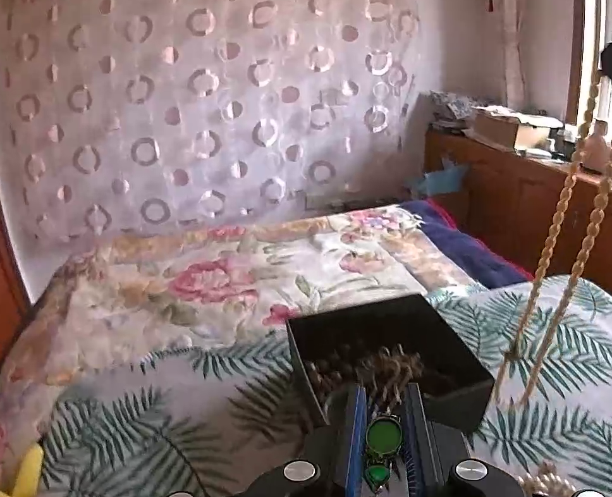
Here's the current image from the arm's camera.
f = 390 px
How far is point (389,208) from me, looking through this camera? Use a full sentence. The depth of point (389,208) is 1.54 m.
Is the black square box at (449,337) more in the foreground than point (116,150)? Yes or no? yes
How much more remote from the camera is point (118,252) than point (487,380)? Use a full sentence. The range offset of point (118,252) beyond point (487,380) is 1.02 m.
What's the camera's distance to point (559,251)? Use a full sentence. From where the picture was taken, point (559,251) is about 1.38 m away.
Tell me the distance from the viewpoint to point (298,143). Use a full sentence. From the lens, point (298,143) is about 2.07 m away.
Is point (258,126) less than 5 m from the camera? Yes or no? yes
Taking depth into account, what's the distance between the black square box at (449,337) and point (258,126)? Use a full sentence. The direct distance between the black square box at (449,337) and point (258,126) works out to 1.86 m.
